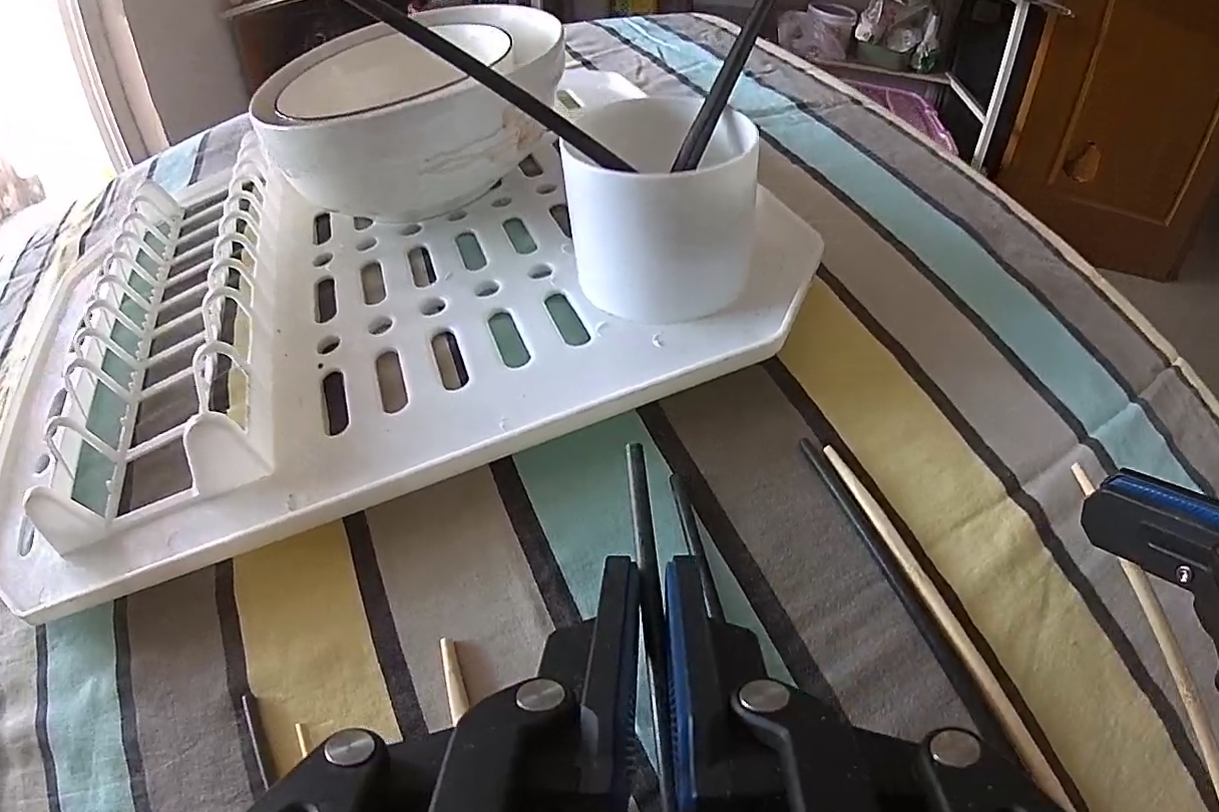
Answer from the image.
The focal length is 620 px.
gripper opening for the white cup = 62 mm
the black chopstick at (x=715, y=104) distance from lens = 203 mm
the white bowl at (x=409, y=158) camera range = 215 mm
